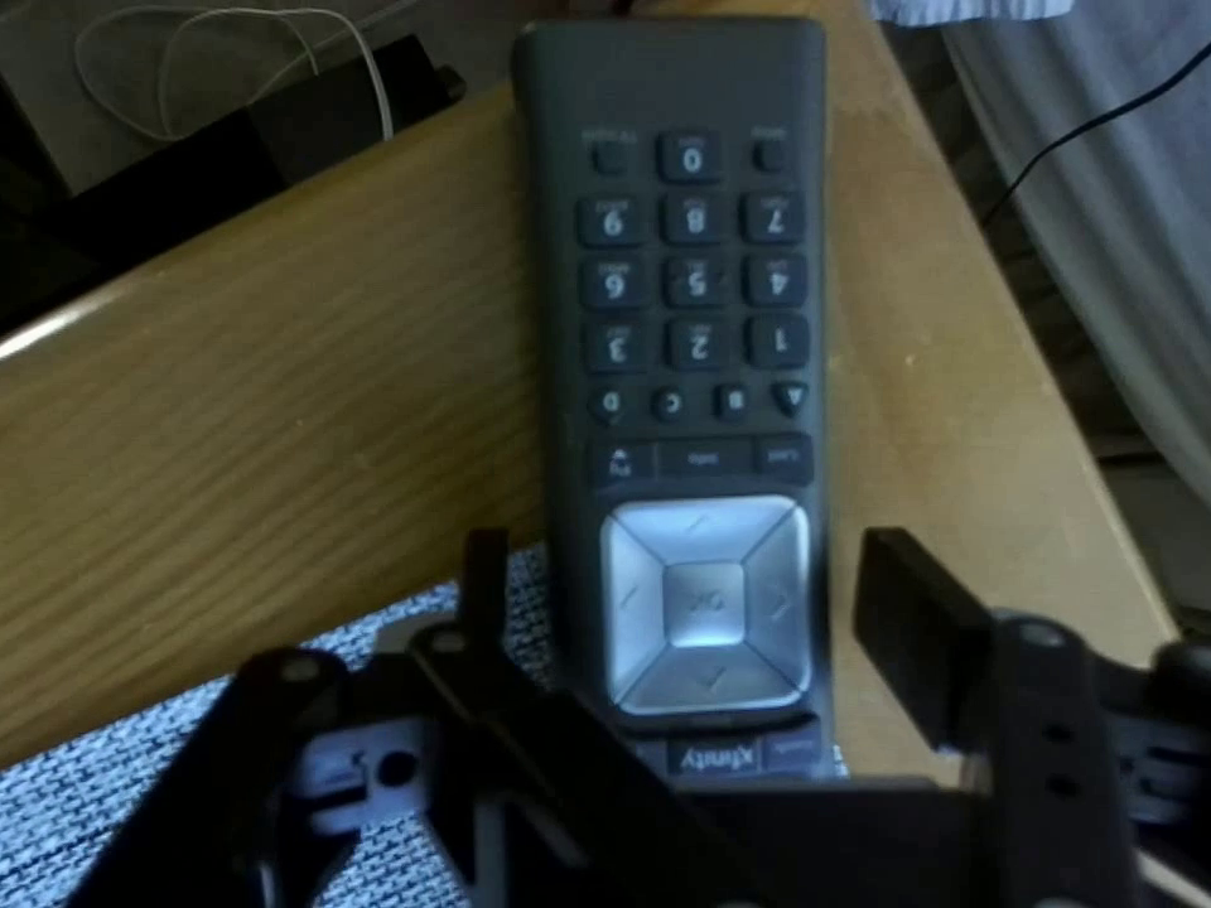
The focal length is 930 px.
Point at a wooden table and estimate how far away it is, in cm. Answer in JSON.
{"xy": [212, 468], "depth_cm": 16.5}
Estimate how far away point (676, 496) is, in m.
0.15
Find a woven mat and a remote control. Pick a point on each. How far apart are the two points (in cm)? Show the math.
Woven mat: pixel (24, 826), depth ≈ 16.2 cm
Remote control: pixel (698, 423), depth ≈ 14.7 cm
Offset in the image plane ≈ 13.5 cm
Depth offset = 16.2 - 14.7 = 1.5 cm
Total distance = √(offset in the image plane² + depth offset²) = √(13.5² + 1.5²) = 13.6 cm
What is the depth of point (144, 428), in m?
0.16
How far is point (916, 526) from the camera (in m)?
0.18
